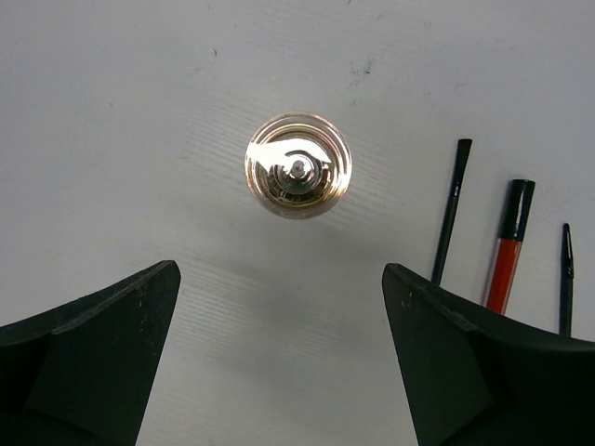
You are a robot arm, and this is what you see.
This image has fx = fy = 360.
- In the left-right direction, how far is the small bottle at (298, 165) from the fingers (m)? Tell me briefly.
- Estimate: 0.008m right.
- Checking alignment with the red stick at (507, 246): does the arm go left or right? Tell me briefly.
- My answer: right.
- how far in front of the tool tip is the black stick at (451, 212), along the approach
Measure in m. Tell me briefly.
- The black stick at (451, 212) is 0.073m ahead.
